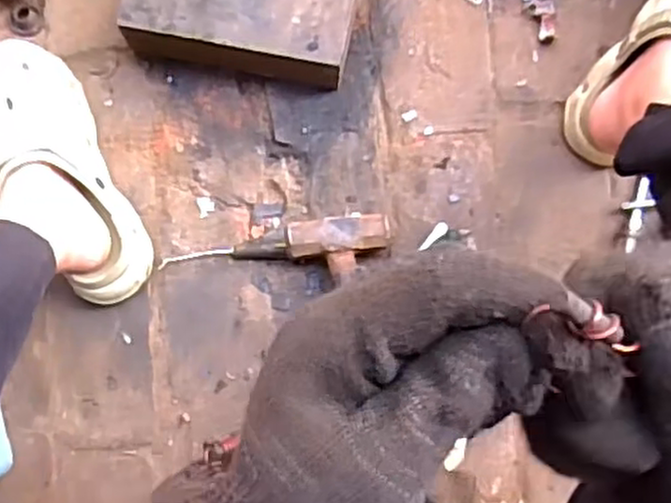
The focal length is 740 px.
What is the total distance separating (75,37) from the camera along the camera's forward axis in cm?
79.7

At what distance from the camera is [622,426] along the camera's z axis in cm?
22.1

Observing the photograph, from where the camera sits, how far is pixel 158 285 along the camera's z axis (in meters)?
0.77

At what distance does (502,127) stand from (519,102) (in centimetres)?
2.9

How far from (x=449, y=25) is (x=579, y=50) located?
0.438 ft

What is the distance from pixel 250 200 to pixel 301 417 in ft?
1.95

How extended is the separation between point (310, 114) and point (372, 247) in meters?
0.15

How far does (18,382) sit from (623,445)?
0.69 m

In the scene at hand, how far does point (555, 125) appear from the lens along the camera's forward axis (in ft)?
2.57

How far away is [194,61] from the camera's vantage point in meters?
0.76

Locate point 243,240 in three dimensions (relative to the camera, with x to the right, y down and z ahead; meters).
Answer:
(-0.099, -0.008, 0.776)

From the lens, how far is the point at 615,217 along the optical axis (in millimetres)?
777

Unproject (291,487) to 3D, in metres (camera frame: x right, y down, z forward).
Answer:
(-0.013, 0.068, 0.203)

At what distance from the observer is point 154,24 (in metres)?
0.74

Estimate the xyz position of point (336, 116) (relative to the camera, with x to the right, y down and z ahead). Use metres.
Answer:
(-0.002, -0.133, 0.786)

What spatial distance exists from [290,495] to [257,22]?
605mm

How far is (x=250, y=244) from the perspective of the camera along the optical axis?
30.54 inches

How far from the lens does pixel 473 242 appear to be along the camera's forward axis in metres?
0.76
